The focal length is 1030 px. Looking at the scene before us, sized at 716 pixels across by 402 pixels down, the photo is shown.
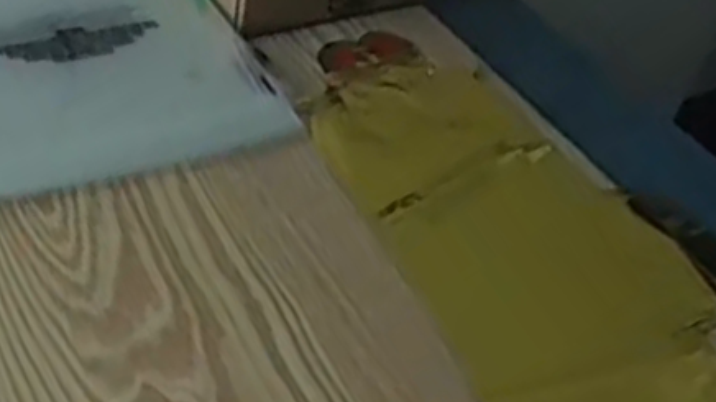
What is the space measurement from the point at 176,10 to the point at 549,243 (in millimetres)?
284

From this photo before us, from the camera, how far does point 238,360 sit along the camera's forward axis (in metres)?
0.503

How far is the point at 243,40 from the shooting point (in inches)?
27.18

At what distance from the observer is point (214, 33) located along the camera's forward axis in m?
0.680

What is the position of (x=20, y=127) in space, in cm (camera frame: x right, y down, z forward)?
(-19.9, -4.4, 58.6)

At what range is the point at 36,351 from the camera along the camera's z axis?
481 mm

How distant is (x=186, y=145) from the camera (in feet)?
1.980

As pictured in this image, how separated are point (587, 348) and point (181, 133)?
268 millimetres

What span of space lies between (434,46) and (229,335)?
0.304 metres

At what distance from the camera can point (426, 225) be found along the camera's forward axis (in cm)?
59.0

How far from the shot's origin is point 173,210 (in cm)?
56.8

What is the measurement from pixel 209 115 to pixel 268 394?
7.91 inches

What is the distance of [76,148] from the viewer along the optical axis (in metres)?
0.586

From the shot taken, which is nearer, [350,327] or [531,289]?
[350,327]

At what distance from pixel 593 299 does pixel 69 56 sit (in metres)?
0.357

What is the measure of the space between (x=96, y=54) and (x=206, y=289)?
0.205 m

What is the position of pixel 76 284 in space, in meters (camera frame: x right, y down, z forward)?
(-0.144, 0.044, 0.516)

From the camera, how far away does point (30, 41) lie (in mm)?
637

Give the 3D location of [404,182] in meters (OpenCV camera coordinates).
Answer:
(0.026, -0.011, 0.618)
